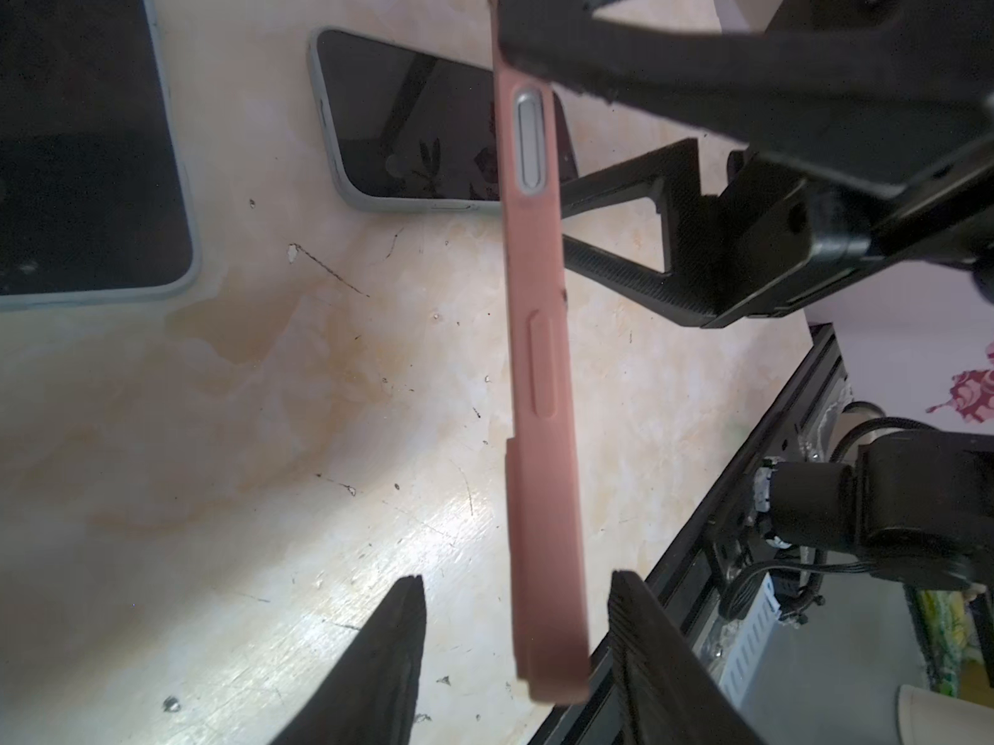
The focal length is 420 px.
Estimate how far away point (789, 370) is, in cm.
46.0
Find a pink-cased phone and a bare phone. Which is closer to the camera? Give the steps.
Pink-cased phone: at (542, 467), depth ≈ 7.5 cm
Bare phone: at (404, 103), depth ≈ 19.9 cm
Depths: 7.5 < 19.9
Answer: pink-cased phone
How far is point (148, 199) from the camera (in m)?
0.134
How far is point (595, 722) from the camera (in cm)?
22.8
